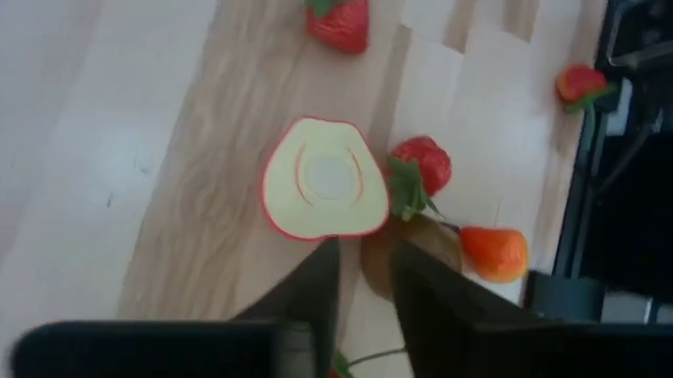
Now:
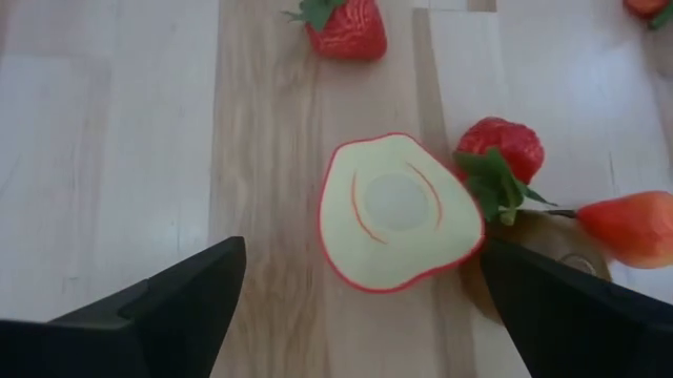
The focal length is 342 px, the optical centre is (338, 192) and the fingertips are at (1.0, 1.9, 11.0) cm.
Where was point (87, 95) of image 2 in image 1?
out of view
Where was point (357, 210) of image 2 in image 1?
[297, 174]
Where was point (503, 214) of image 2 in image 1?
[404, 212]
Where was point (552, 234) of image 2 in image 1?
[433, 238]
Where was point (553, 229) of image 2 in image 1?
[435, 234]
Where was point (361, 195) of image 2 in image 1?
[304, 163]
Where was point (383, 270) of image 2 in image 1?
[302, 224]
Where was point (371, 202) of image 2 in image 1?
[310, 171]
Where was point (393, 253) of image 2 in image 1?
[314, 214]
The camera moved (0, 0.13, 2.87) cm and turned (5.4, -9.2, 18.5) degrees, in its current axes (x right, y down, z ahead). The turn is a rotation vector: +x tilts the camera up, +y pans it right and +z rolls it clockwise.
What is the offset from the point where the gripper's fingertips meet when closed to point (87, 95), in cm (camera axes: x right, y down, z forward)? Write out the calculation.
Match in image 1: out of view, so can't triangulate
Depth by eye: about 14.2 cm
Right of the camera: about -10.6 cm
Down from the camera: about -4.1 cm
From the fingertips = (right, down, depth) - fingertips = (-10.6, -4.1, 14.2) - (1.0, 1.9, 11.0) = (-11.6, -6.0, 3.2) cm
If I closed now, would that point be between the fingertips? no
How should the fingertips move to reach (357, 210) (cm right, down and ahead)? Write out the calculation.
Match in image 1: (297, 174)
Lens distortion: small
Corrected for the turn = (297, 174) rotated by (-5.4, 9.2, -18.5) degrees = (353, 211)
Disparity in x = 353 - 357 = -4 px, too small to triangulate
Depth by eye: about 11.4 cm
Right of the camera = (x - centre x) * depth / focal length = (357 - 338) * 11.4 / 342 = 0.6 cm
Down from the camera = (y - centre y) * depth / focal length = (210 - 192) * 11.4 / 342 = 0.6 cm
From the fingertips = (right, down, depth) - fingertips = (0.6, 0.6, 11.4) - (1.0, 1.9, 11.0) = (-0.4, -1.3, 0.4) cm
If I closed now, would that point be between the fingertips? maybe
